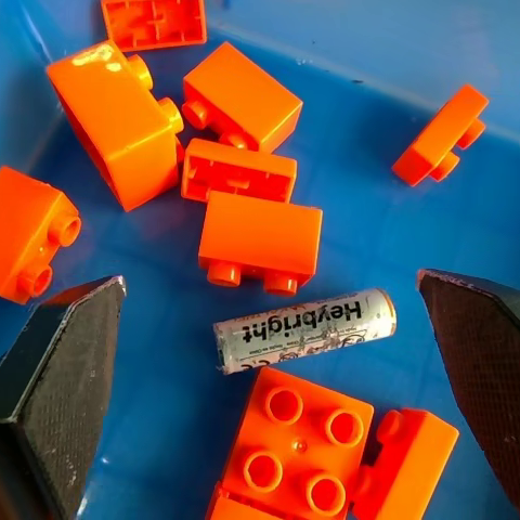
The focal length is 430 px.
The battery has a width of 1.3 cm.
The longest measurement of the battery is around 4.8 cm.
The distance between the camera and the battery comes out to 11.2 cm.
